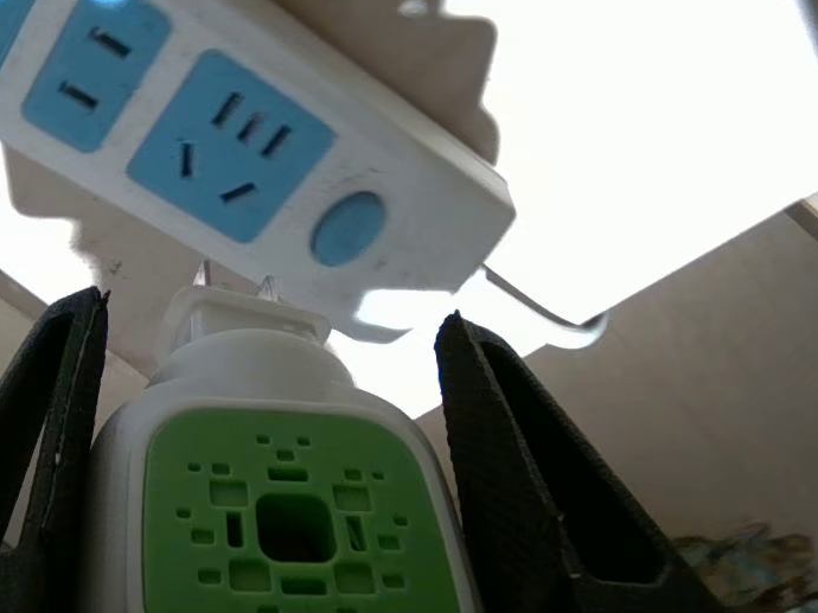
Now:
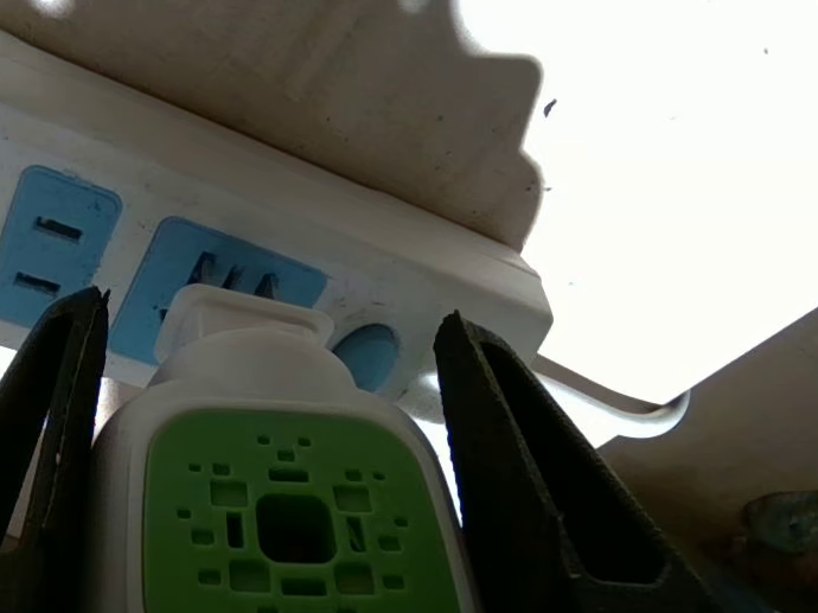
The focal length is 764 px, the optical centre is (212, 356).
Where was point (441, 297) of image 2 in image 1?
[432, 175]
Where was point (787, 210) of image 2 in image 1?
[709, 151]
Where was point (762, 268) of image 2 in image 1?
[683, 202]
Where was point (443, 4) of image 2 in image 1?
out of view
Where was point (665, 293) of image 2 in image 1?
[603, 212]
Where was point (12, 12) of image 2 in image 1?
out of view
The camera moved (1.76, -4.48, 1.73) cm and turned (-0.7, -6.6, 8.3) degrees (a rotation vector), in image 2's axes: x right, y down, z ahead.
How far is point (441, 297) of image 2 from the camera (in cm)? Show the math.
Same point in image 1: (432, 175)
Lens distortion: small
With the camera's turn undone = (432, 175) rotated by (0.7, 6.6, -8.3) degrees = (501, 120)
Shift in y = 120 - 297 = -177 px
Pixels from centre = 120 - 356 = -236 px
Depth = (focal length × move down - pixels from centre × move ahead) / shift = (764 × (-4.48) - (-236) × 1.73) / (-177) = (-3422.72 - (-408.28)) / (-177) = -3014.44 / (-177) = 17.0 cm
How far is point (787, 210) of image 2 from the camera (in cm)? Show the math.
Same point in image 1: (709, 151)
Lens distortion: small
With the camera's turn undone = (709, 151) rotated by (0.7, 6.6, -8.3) degrees = (807, 40)
Shift in y = 40 - 210 = -170 px
Pixels from centre = 40 - 356 = -316 px
Depth = (focal length × move down - pixels from centre × move ahead) / shift = (764 × (-4.48) - (-316) × 1.73) / (-170) = (-3422.72 - (-546.68)) / (-170) = -2876.04 / (-170) = 16.9 cm
